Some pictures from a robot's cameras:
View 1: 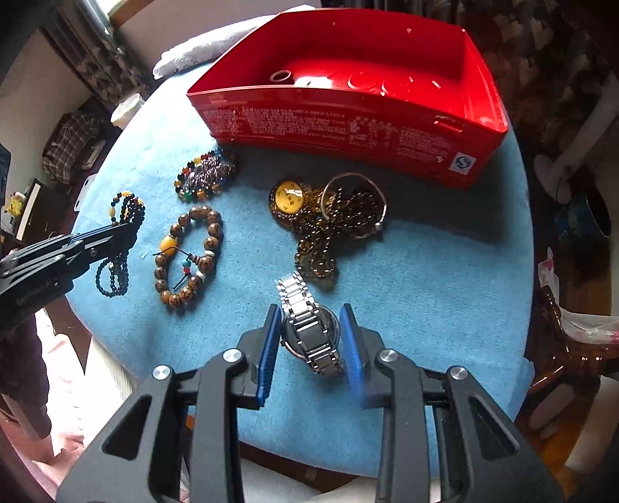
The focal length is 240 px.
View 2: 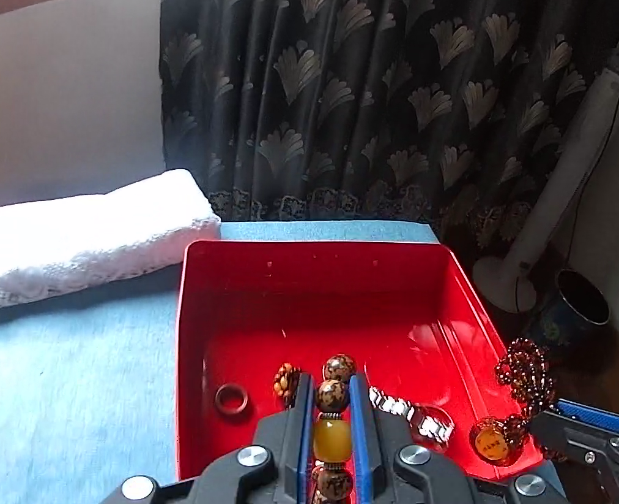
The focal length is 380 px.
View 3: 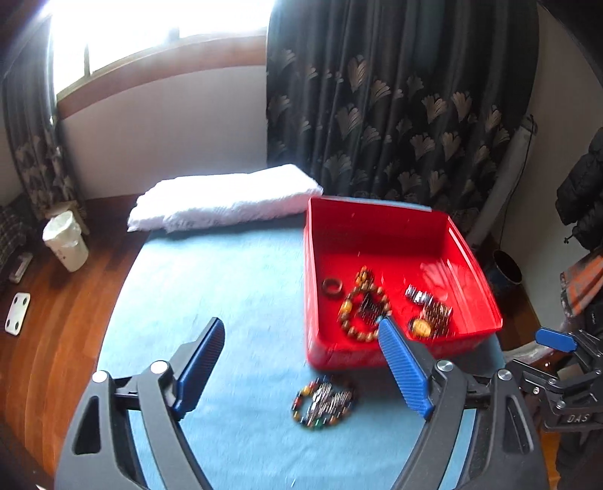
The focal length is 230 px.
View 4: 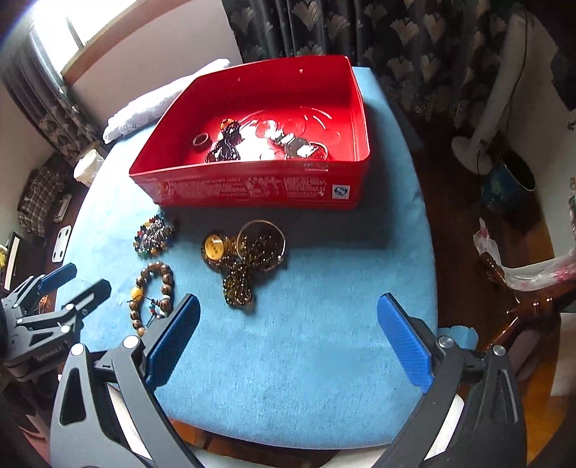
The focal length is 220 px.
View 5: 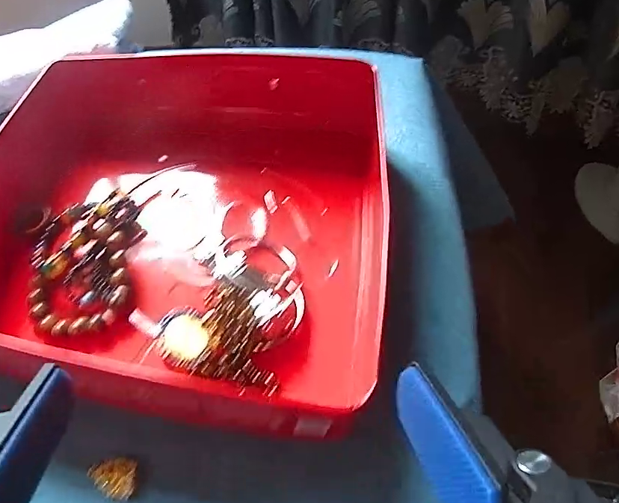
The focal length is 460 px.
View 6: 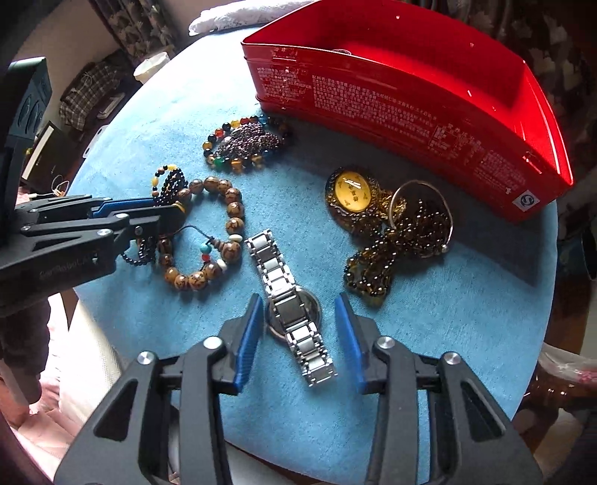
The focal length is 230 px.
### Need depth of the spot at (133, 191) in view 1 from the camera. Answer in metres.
Roughly 0.217 m

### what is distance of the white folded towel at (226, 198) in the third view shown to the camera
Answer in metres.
Roughly 0.363 m

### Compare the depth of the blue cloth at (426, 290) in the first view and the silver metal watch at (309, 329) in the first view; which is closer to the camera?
The silver metal watch

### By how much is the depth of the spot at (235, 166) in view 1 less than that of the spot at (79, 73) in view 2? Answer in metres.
0.523 m

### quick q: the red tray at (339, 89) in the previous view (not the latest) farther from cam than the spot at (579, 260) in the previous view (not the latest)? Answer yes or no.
No

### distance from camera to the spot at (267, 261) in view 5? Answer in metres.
Roughly 0.280 m

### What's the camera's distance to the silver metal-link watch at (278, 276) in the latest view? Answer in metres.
Roughly 0.125 m

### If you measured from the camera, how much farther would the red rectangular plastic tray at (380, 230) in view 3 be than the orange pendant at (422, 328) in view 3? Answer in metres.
Roughly 0.116 m

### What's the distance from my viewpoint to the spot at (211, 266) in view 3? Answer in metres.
Roughly 0.314 m

